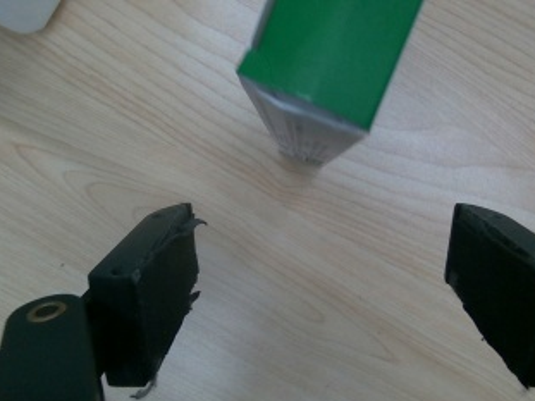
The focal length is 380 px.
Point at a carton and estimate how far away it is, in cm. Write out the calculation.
Position in the image: (332, 59)
Edges: (254, 36), (384, 90)
Apparent size = sqrt((384 - 254)^2 + (90 - 36)^2) = 141 px
Real size: about 2.5 cm
Depth = focal length * real size / apparent size = 380 * 2.5 / 141 = 6.7 cm
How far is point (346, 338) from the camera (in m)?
0.216
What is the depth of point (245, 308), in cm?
21.5
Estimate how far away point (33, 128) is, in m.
0.208
